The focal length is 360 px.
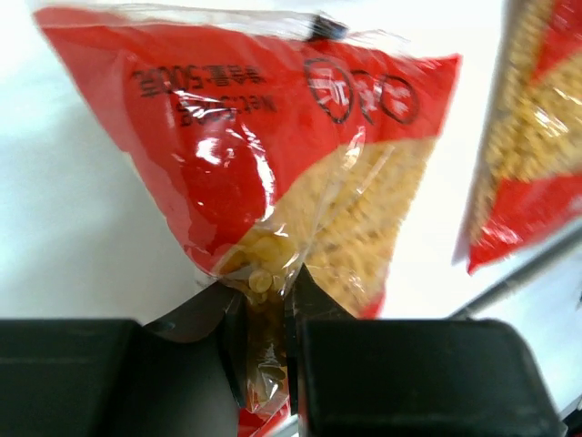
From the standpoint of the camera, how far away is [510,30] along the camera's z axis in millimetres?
216

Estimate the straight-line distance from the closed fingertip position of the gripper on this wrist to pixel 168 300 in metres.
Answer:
0.076

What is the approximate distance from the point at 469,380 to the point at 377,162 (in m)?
0.120

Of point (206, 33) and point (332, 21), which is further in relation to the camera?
point (332, 21)

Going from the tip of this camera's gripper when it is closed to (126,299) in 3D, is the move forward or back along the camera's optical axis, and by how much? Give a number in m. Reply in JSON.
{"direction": "forward", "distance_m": 0.032}

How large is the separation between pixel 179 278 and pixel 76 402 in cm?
15.7

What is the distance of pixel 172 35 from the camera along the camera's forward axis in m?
0.103

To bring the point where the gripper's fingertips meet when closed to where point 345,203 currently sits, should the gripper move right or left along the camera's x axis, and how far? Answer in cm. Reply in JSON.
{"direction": "right", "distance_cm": 2.9}

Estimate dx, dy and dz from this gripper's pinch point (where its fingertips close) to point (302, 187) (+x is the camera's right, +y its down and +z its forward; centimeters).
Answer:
(1.1, -2.8, -3.3)

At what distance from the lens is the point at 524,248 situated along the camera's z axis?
0.927ft

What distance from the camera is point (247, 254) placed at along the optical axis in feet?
0.343

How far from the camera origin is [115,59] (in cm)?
9.3

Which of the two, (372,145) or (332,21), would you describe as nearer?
(372,145)

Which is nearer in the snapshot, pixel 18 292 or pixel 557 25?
pixel 18 292

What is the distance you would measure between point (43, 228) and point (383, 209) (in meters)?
0.146

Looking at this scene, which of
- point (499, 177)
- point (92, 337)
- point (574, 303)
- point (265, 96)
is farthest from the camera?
point (574, 303)

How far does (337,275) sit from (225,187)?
73 millimetres

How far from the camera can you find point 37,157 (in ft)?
0.453

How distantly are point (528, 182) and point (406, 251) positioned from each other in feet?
0.305

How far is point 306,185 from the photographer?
11.8cm

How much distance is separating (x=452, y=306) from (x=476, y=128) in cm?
17.2

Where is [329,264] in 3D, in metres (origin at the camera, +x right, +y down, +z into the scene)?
(0.019, 0.018, 0.149)

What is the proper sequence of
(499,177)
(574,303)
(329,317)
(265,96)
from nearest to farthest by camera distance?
(329,317) < (265,96) < (499,177) < (574,303)

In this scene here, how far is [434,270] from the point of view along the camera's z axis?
0.295m

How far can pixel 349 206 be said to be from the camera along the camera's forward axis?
0.465ft

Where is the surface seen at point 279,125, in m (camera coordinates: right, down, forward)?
(-0.001, -0.029, 0.108)

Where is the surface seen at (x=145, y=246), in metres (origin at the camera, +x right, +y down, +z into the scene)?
(-0.068, 0.012, 0.173)
